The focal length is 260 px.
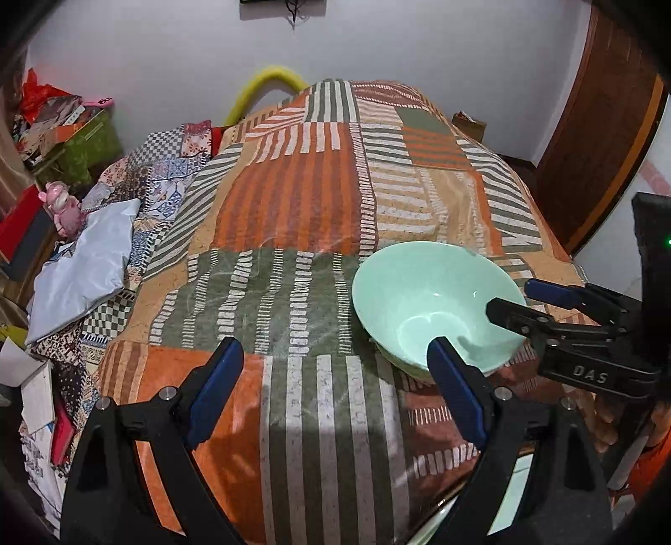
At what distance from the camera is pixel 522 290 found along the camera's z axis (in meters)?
0.236

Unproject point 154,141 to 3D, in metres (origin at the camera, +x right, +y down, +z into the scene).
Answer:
(-0.603, -0.430, 0.617)

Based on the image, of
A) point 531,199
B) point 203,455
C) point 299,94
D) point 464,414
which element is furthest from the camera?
point 299,94

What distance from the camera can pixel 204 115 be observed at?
1.111 meters

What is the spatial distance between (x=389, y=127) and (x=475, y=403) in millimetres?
470

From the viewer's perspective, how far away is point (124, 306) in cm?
38.9

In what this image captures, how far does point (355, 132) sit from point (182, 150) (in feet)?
1.971

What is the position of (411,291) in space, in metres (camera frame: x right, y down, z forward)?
(0.069, 0.019, 0.231)

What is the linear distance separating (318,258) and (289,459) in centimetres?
19.1

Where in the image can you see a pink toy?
(64, 210)

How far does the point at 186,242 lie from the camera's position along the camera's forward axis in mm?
280

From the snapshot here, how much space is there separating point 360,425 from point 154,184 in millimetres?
841

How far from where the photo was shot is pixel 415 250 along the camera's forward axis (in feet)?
0.770

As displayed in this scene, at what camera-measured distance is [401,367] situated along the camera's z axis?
16.7 centimetres

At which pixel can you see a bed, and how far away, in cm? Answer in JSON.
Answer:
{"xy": [318, 235], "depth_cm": 27.4}

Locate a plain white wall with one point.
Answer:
(419, 46)

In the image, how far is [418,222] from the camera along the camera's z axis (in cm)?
30.7

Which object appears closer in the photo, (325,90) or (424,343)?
(424,343)

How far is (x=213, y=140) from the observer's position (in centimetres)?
68.2

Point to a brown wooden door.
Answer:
[599, 138]

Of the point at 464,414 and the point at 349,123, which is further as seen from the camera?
the point at 349,123
